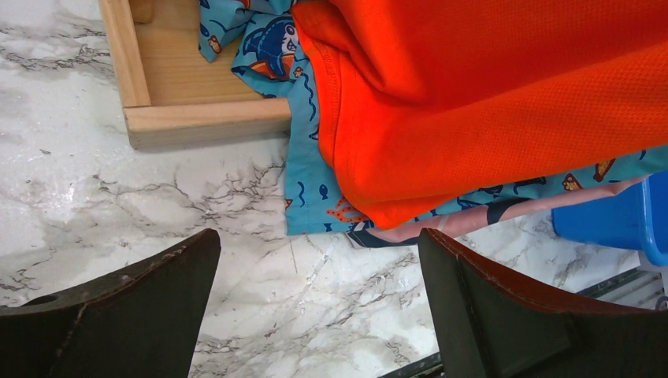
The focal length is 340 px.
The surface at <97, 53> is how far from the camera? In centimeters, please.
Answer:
25.3 centimeters
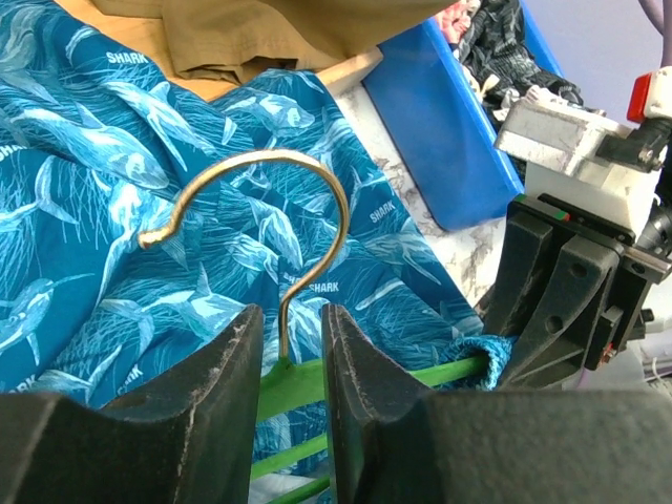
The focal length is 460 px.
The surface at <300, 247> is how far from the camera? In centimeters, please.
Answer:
39.0 centimeters
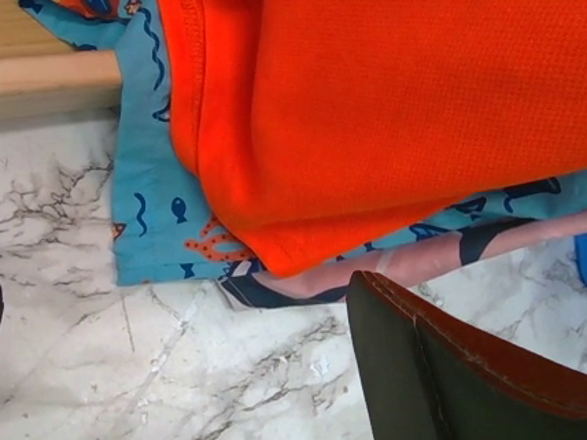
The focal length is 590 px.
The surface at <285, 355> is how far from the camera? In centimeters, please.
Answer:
36.8 centimeters
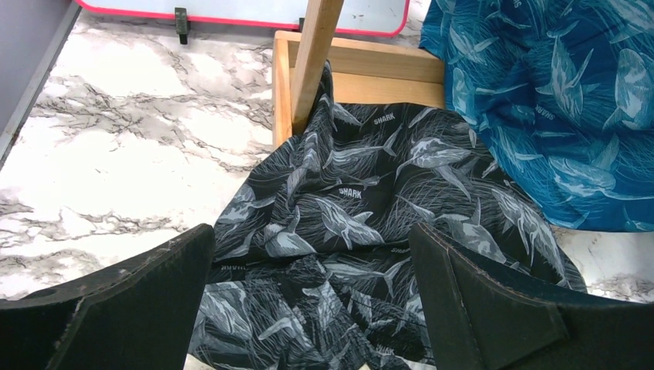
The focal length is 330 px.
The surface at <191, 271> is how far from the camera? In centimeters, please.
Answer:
12.2 centimeters
